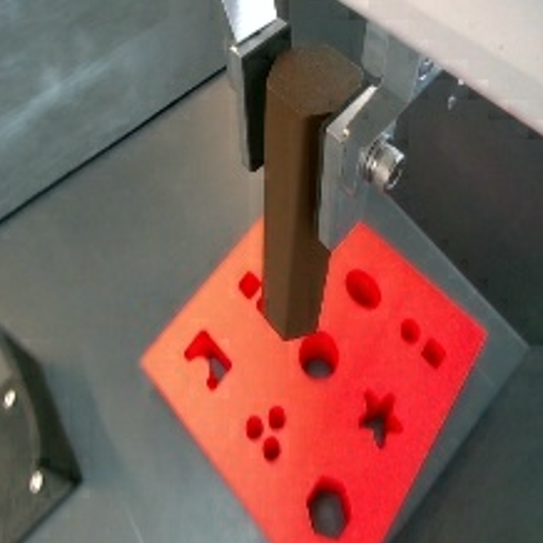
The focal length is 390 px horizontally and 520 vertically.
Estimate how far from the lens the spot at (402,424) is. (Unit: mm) 329 mm
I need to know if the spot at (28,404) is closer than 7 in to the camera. no
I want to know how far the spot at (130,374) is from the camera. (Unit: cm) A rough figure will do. 41 cm
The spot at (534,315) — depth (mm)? 385 mm
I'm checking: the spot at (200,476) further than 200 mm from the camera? yes
